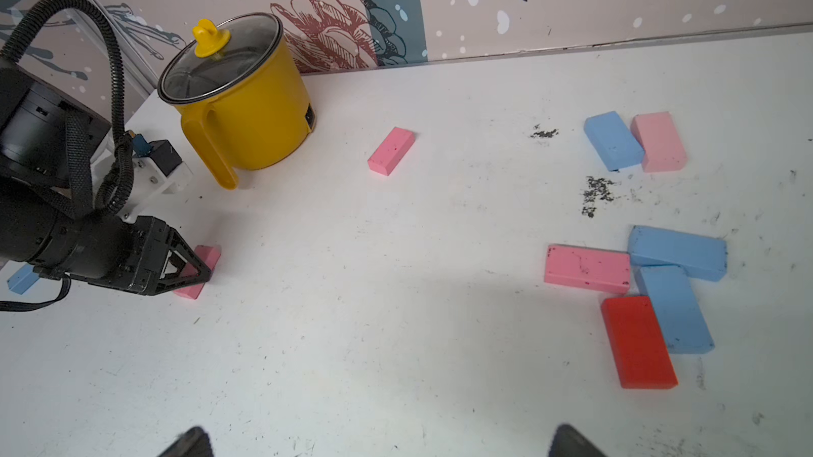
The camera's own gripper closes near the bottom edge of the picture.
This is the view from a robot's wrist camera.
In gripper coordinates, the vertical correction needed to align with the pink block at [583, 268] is 5.1 cm down.
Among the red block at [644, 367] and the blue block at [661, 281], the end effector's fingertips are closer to the red block.
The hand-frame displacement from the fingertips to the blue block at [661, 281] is 21.4 cm right, 4.9 cm down and 16.3 cm forward.
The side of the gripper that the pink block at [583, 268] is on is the right.
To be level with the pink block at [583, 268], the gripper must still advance 18.5 cm.
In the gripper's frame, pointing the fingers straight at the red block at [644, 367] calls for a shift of 18.3 cm right and 8.7 cm down.
